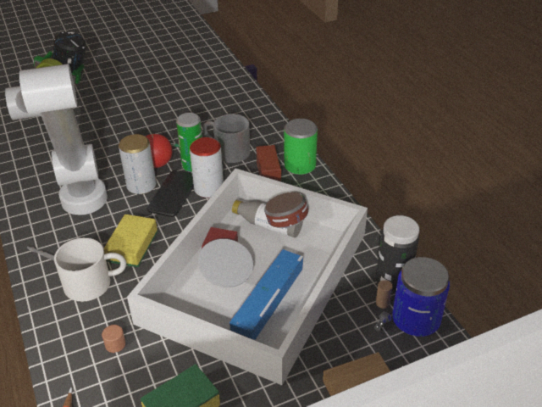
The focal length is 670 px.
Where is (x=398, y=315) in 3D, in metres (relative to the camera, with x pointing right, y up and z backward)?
(0.226, -0.197, -1.194)

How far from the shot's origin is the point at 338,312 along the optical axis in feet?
4.086

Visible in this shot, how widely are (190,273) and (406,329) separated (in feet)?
1.396

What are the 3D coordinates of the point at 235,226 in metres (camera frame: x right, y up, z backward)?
(-0.076, -0.049, -1.418)

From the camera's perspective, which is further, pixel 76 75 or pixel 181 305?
pixel 76 75

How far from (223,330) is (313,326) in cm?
18.2

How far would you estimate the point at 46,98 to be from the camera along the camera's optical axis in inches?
45.00

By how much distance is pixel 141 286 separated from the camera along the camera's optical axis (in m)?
1.200

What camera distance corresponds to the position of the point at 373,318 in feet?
4.049

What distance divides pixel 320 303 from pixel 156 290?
30.4 cm

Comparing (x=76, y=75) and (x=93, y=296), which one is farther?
(x=76, y=75)

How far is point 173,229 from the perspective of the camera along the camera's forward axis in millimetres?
1419

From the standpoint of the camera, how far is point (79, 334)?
47.82 inches

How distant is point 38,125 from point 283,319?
88.2 cm

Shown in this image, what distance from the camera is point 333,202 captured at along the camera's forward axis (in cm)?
136.5

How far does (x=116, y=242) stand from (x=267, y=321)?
0.350 m

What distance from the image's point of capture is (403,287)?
3.775 ft

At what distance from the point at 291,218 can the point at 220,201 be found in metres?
0.177

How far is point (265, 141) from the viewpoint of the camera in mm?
1651

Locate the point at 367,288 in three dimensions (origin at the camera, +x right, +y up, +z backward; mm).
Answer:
(184, -163, -1288)
